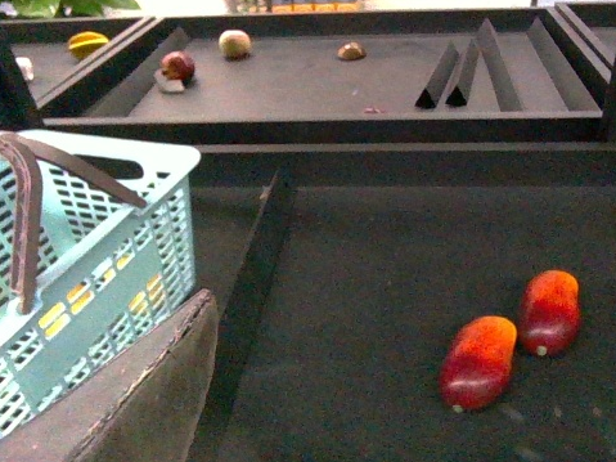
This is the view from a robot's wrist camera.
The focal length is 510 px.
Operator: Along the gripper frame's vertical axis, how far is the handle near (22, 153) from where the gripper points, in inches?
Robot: down 3
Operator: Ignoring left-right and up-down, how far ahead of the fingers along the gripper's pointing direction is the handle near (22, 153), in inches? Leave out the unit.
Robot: 10
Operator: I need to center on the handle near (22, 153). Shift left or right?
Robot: left
